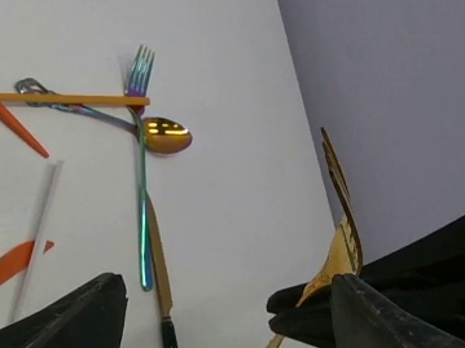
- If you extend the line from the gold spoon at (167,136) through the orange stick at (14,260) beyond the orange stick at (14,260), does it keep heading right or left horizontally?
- left
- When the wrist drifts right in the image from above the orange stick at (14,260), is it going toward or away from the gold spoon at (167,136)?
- toward
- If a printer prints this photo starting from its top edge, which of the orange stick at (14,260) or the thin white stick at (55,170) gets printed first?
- the thin white stick
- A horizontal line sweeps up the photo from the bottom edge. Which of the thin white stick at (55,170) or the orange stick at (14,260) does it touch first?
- the orange stick
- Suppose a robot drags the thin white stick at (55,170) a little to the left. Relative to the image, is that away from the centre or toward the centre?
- away from the centre
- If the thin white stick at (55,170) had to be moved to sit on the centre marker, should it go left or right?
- right
